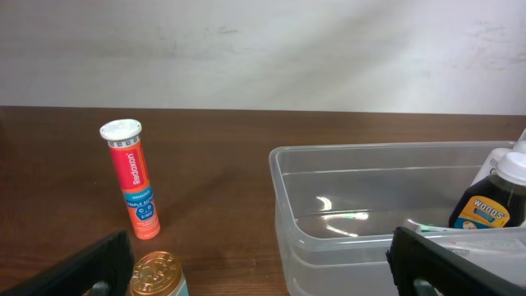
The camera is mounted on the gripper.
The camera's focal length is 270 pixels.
Query: If the gold-capped jar at 158,278 and the bottle at 491,204 traded places in a tray, with the bottle at 491,204 moving to where the gold-capped jar at 158,278 is, which way in the image would the bottle at 491,204 move, left or right?
Result: Left.
Query: The container at 353,188 sits toward which compass direction, west or east, if this photo was taken with the camera level and looking south?
Result: West.
Query: After rotating the image 360 degrees, does the bottle at 491,204 appear to the left of the gold-capped jar at 158,278?
Result: No.
Query: If this photo were flipped upside down, would the bottle at 491,204 appear above the gold-capped jar at 158,278?
Result: No.
